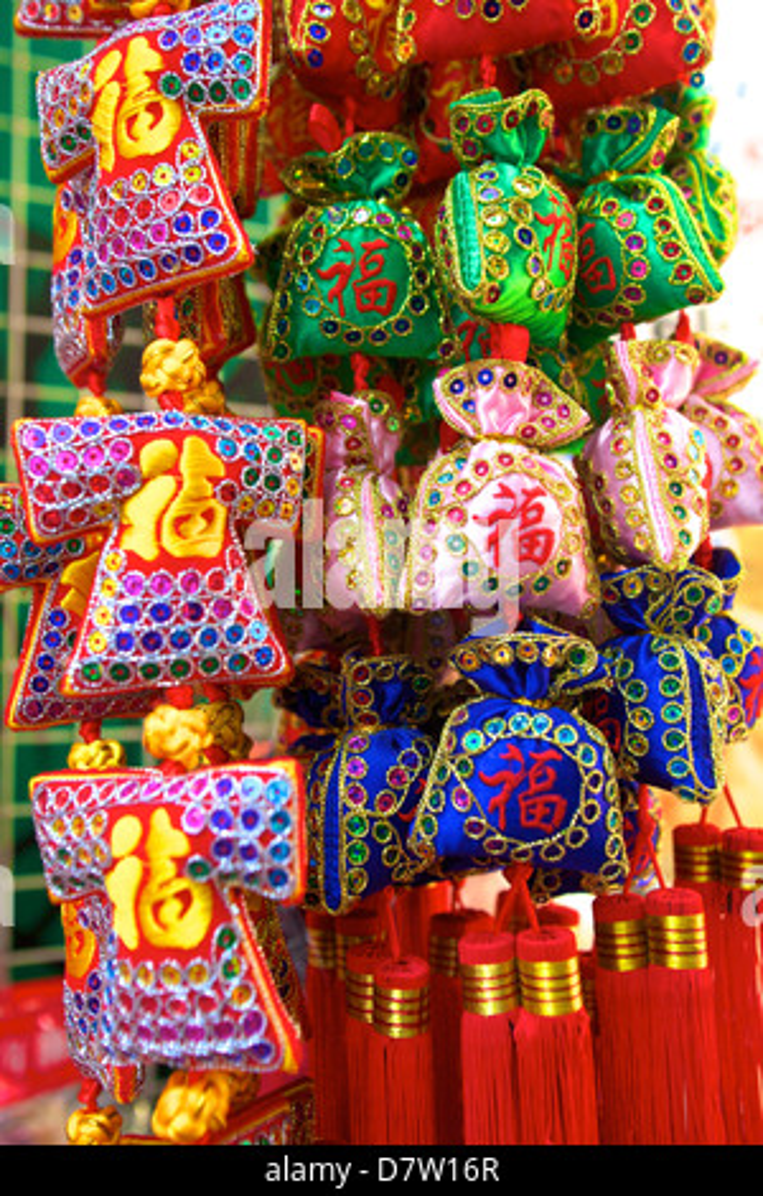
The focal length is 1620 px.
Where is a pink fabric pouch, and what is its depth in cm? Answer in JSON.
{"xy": [502, 500], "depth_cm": 45.4}
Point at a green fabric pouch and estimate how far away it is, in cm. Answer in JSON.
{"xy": [507, 217], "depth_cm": 45.9}
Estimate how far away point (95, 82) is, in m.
0.459
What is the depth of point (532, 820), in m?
0.439
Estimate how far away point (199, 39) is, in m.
0.450
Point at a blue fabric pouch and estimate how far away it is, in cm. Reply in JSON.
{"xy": [525, 764], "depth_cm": 44.0}
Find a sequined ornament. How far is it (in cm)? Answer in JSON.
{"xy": [176, 907], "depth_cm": 41.2}
